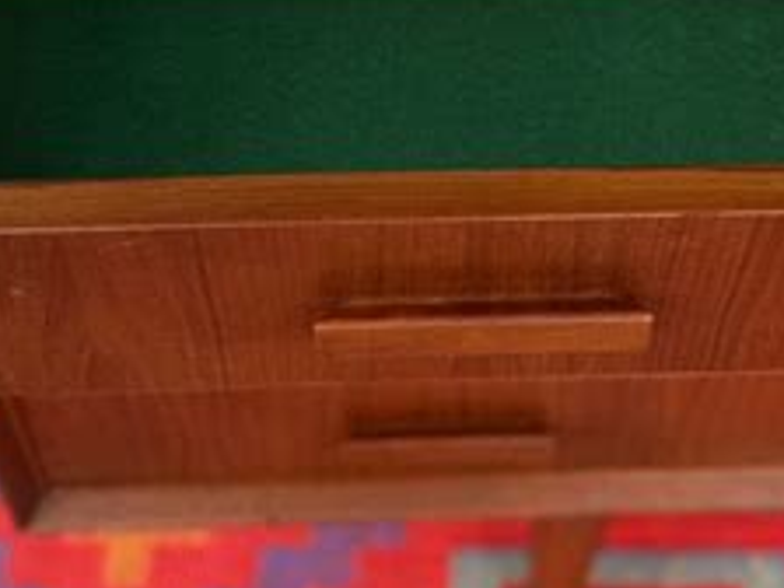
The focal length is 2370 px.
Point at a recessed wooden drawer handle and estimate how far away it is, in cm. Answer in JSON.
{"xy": [481, 330], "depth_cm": 81.2}
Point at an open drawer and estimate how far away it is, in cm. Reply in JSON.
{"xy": [446, 173], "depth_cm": 79.2}
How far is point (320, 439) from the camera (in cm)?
101.2
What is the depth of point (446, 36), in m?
0.930
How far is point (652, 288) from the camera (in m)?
0.809
